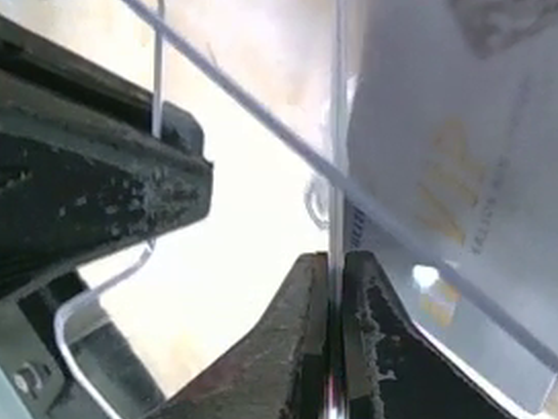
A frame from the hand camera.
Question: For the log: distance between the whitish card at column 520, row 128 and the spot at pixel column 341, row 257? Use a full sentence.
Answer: A string stretched from the whitish card at column 520, row 128 to the spot at pixel column 341, row 257 would measure 3.5 cm.

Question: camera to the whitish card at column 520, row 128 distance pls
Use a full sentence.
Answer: The camera is separated from the whitish card at column 520, row 128 by 13.6 cm.

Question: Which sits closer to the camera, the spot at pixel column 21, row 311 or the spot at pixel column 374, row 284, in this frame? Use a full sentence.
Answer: Comparing the spot at pixel column 21, row 311 with the spot at pixel column 374, row 284, the nearer to the camera is the spot at pixel column 374, row 284.

